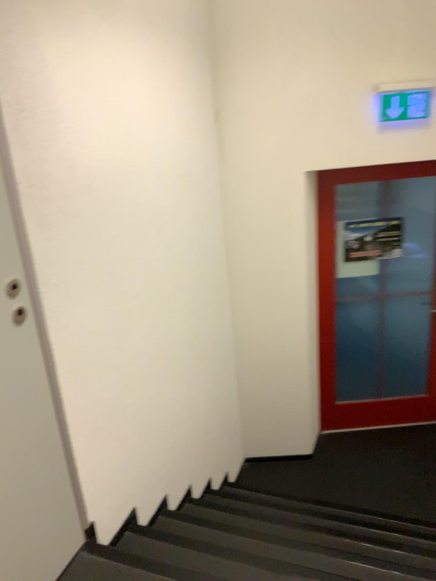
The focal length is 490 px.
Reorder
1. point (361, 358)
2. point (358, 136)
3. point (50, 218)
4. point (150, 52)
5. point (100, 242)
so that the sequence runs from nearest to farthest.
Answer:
point (50, 218)
point (100, 242)
point (150, 52)
point (358, 136)
point (361, 358)

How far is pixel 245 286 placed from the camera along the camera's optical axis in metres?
3.17

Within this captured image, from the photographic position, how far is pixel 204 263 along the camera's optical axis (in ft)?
8.73

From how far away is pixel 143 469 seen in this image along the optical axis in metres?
2.10

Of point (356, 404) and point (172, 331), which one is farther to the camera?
point (356, 404)

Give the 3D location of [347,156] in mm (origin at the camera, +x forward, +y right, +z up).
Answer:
(2924, 783, 766)

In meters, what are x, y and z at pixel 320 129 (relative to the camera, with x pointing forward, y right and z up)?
(2.87, 0.61, 0.91)

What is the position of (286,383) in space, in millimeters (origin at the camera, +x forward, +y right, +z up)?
(3430, 487, -700)

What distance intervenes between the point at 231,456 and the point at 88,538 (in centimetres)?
158

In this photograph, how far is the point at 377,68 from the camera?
277 cm

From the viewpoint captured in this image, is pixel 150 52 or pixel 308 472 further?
pixel 308 472

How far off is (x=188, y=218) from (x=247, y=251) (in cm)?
76

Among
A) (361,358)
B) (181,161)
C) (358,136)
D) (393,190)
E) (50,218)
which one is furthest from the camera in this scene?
(361,358)

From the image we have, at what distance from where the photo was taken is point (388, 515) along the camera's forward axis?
111 inches

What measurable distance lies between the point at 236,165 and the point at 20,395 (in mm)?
1959

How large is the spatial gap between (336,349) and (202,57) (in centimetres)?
228

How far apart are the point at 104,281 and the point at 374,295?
7.79 feet

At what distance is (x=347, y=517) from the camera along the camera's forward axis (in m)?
2.71

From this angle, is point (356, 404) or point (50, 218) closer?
point (50, 218)

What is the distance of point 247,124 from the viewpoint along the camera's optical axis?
2857 mm

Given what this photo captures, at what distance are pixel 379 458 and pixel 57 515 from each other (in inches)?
106

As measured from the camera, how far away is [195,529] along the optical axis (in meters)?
2.19

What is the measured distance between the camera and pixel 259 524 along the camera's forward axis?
2396 millimetres
